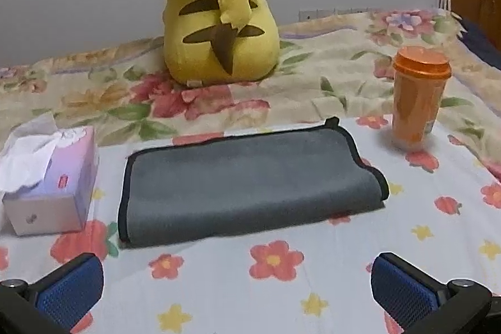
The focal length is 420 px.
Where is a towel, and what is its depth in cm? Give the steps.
Location: (251, 190)
Opposite edges: (119, 204), (364, 163)
Apparent span = sqrt((364 - 119)^2 + (204 - 163)^2) = 248 px
Actual span ≈ 30.2 cm
Distance from the camera = focal length * actual span / apparent span = 420 * 30.2 / 248 = 51.1 cm
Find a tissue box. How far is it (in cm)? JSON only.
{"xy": [51, 184], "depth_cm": 42.9}
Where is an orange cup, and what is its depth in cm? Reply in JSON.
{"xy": [419, 100], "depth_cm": 51.2}
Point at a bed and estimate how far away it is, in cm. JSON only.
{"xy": [489, 221], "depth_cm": 42.5}
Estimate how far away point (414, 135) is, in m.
0.544
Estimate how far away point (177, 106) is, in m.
0.742
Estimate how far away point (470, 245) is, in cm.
39.7
